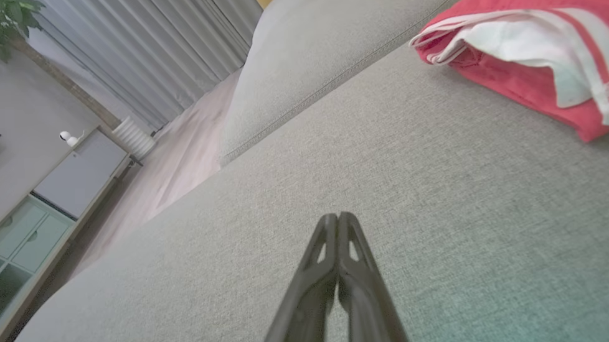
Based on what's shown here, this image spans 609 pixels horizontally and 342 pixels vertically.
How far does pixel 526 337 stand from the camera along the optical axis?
9.8 cm

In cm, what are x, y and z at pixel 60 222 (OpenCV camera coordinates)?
(-159.7, 34.1, 210.9)

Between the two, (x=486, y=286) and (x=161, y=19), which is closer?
(x=486, y=286)

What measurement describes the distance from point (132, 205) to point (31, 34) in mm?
2426

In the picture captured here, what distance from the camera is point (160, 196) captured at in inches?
76.96

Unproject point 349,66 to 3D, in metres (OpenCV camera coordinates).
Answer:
(0.076, -0.176, 0.530)

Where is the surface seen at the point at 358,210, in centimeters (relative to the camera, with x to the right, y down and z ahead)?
(3.4, 2.5, 18.8)

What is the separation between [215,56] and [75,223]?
219.1 centimetres

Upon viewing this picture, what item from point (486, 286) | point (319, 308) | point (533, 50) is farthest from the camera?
point (533, 50)

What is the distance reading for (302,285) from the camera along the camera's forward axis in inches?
2.88

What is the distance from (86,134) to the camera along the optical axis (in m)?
2.664

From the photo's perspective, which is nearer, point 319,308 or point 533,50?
point 319,308

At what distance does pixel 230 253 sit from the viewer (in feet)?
0.792

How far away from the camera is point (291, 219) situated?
22.2 cm

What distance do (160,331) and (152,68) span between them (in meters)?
3.919

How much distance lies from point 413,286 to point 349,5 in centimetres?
69.7

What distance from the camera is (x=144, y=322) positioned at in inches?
9.89

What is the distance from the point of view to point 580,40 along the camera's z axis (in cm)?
11.9

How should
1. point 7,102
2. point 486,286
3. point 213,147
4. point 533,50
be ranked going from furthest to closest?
point 7,102, point 213,147, point 533,50, point 486,286

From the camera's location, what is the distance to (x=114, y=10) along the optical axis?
3314 millimetres

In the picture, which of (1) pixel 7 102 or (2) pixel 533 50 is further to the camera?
(1) pixel 7 102

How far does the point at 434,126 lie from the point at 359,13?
48.6 centimetres

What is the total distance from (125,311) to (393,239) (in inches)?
10.54
